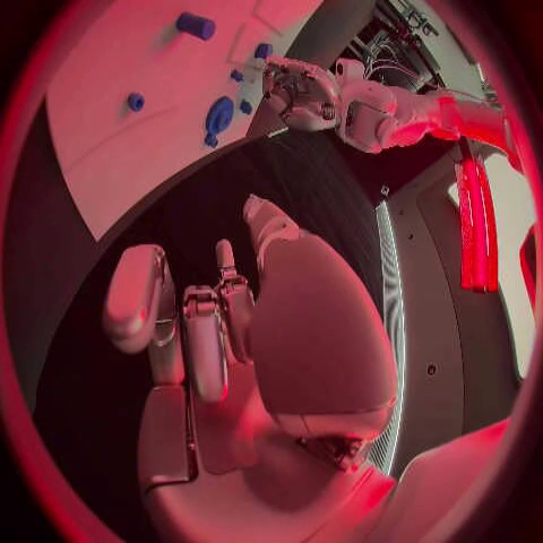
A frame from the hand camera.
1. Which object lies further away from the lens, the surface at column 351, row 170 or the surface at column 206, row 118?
The surface at column 351, row 170
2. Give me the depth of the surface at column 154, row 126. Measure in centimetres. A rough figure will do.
12 centimeters
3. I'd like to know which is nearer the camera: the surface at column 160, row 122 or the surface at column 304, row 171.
The surface at column 160, row 122
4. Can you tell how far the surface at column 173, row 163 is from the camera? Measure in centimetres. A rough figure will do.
21 centimeters
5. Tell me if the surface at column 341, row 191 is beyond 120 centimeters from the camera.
Yes
